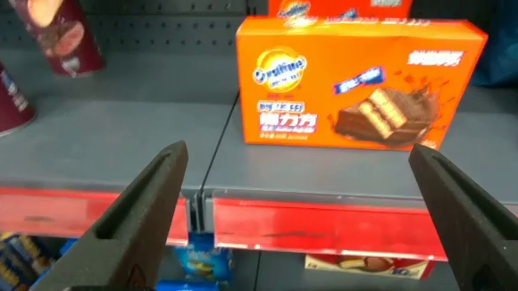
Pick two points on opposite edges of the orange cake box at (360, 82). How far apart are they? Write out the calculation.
Physical span ≈ 17.6 cm
Endpoints: (239, 80), (465, 85)
Apparent span = √((465 - 239)² + (85 - 80)²) = 226 px
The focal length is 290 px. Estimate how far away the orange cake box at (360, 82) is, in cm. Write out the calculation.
Distance = focal length · physical span / apparent span = 290 · 17.6 / 226 = 22.6 cm
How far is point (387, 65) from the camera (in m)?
0.219
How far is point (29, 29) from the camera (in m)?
0.364
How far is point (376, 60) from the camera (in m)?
0.217
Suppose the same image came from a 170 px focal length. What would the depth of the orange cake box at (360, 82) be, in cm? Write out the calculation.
Distance = focal length · physical span / apparent span = 170 · 17.6 / 226 = 13.2 cm
